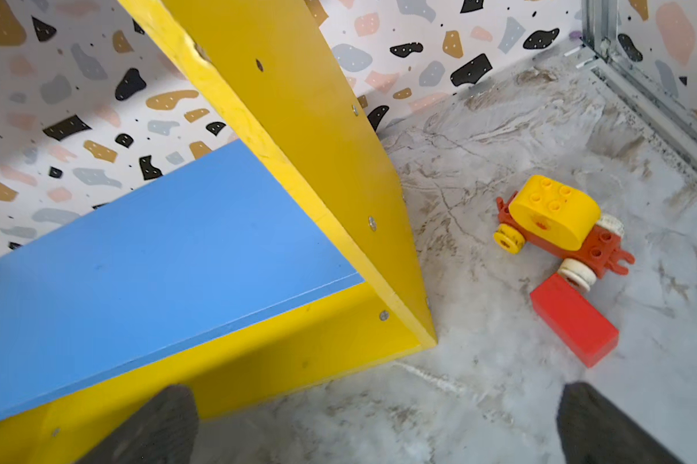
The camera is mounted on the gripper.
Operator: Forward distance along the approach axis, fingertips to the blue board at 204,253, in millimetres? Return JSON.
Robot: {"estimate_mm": 200}
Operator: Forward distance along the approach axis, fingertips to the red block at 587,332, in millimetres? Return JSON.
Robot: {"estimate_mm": 143}
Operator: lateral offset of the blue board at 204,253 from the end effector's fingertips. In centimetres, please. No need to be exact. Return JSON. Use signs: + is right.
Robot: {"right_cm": -15}
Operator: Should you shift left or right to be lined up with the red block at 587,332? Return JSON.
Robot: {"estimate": "right"}
